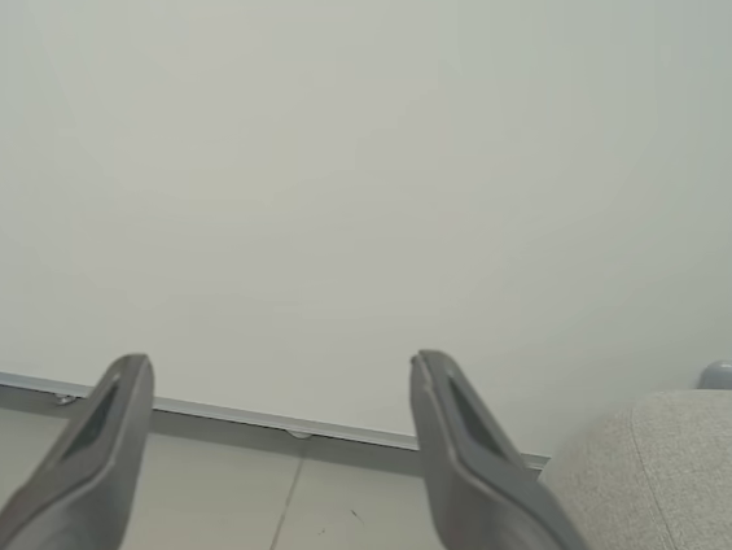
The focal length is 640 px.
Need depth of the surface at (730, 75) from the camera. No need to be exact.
60cm
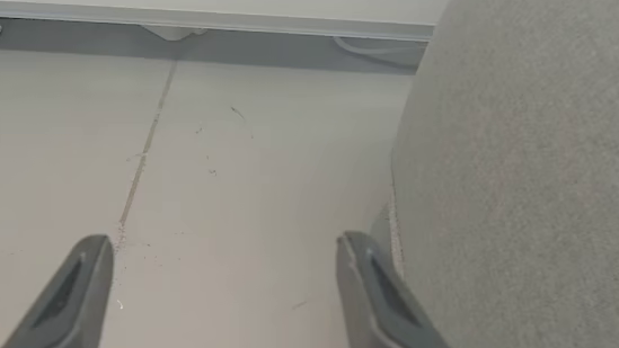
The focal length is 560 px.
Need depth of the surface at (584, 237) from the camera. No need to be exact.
18cm
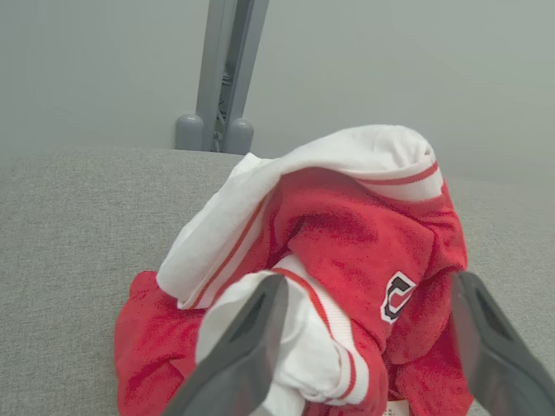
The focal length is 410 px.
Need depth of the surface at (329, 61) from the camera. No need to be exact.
63cm
